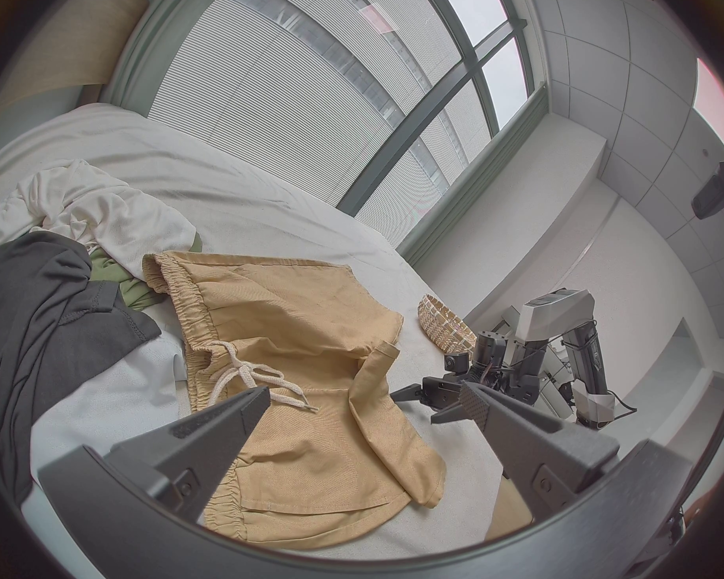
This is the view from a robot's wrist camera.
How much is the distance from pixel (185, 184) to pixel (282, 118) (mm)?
~850 mm
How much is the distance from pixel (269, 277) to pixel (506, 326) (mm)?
~2500 mm
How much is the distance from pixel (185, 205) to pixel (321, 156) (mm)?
~1068 mm
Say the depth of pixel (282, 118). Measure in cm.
~84.0 cm
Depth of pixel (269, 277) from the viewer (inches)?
~12.7 in
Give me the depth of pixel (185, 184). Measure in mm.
~330 mm
